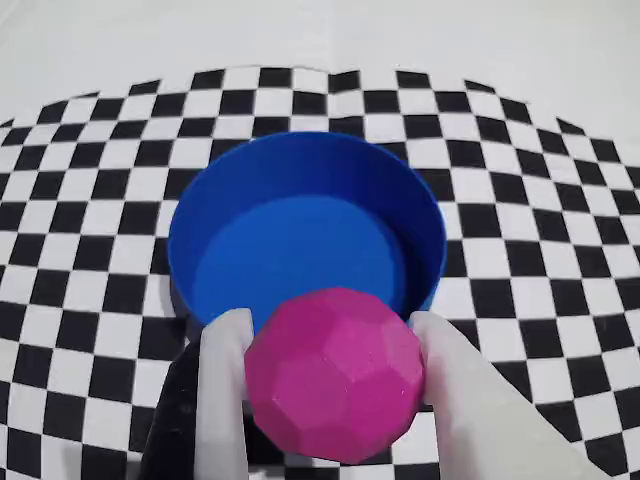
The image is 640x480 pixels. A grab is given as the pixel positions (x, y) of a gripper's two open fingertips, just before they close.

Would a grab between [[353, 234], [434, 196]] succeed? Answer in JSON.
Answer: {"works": true}

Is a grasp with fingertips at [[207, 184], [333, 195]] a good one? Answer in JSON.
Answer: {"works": false, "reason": "finger_hits_object"}

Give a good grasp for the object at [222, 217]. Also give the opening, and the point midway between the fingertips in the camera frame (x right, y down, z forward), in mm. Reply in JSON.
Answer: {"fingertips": [[161, 256], [224, 258]], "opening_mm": 28, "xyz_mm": [-69, 9, 218]}

